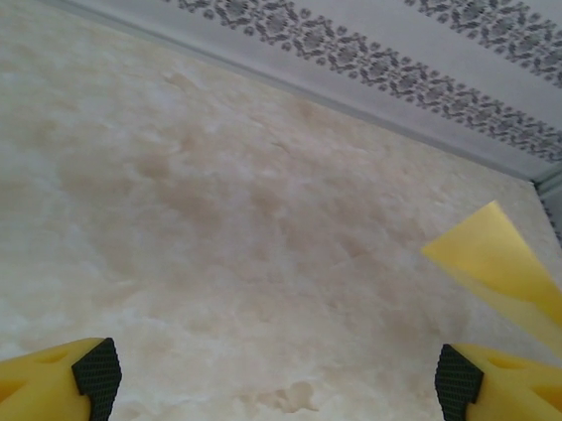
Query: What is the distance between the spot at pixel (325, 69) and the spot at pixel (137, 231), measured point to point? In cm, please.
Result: 39.9 centimetres.
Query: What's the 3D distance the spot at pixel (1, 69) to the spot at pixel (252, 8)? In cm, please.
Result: 31.0 centimetres.
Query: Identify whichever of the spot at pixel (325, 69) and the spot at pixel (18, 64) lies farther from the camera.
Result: The spot at pixel (325, 69).
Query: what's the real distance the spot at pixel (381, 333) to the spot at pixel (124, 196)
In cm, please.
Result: 32.1 centimetres.
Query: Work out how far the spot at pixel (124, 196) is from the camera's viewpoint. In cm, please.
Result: 39.0 centimetres.
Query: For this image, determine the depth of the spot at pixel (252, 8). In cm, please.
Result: 52.9 centimetres.
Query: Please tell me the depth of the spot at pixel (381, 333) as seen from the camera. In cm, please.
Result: 45.0 centimetres.
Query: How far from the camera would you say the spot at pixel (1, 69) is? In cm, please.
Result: 39.9 centimetres.
